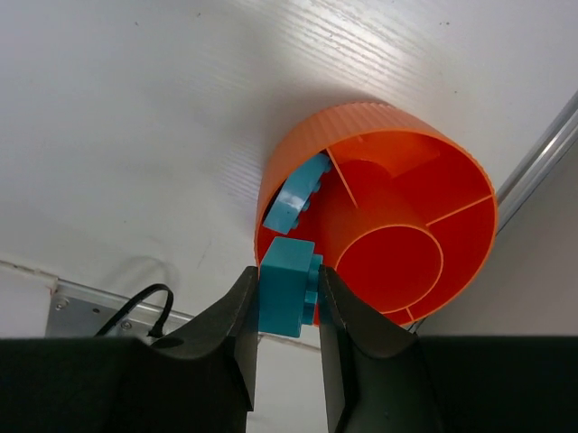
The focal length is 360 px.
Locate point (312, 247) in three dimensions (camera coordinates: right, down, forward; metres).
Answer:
(0.007, 0.012, 0.153)

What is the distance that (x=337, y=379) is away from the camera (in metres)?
0.078

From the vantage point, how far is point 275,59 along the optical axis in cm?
24.6

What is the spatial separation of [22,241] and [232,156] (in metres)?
0.201

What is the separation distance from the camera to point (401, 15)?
9.35 inches

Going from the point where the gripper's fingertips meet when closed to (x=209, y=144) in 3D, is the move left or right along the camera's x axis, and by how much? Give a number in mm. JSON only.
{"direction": "left", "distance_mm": 63}

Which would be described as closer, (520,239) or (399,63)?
(399,63)

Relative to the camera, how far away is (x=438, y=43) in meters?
0.248

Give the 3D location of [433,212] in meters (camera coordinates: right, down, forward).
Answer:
(0.084, -0.005, 0.216)

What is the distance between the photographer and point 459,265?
24.1cm

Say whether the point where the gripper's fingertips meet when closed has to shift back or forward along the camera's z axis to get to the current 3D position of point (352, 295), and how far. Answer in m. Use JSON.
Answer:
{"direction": "back", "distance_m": 0.043}

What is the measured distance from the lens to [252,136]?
27.2cm

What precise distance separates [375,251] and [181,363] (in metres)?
0.202

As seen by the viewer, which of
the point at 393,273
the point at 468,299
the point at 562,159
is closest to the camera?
the point at 393,273

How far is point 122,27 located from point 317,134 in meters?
0.150

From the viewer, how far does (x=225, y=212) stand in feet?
0.996

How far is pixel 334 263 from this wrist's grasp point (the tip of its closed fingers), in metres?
0.048

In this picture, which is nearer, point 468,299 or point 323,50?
point 323,50

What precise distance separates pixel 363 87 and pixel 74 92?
0.676ft

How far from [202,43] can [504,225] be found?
34.0 cm

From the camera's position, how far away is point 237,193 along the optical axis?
0.969ft

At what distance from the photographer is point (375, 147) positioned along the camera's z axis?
25.9 centimetres

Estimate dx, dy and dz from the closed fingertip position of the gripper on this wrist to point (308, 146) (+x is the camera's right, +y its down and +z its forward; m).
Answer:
(0.010, -0.062, 0.044)

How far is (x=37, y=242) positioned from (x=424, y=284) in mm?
315

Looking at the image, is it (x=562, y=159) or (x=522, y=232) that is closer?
(x=562, y=159)

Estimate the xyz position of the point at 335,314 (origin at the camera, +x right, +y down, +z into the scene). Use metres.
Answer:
(0.010, 0.024, 0.091)

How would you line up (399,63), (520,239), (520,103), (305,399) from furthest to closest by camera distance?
(305,399) > (520,239) > (520,103) > (399,63)
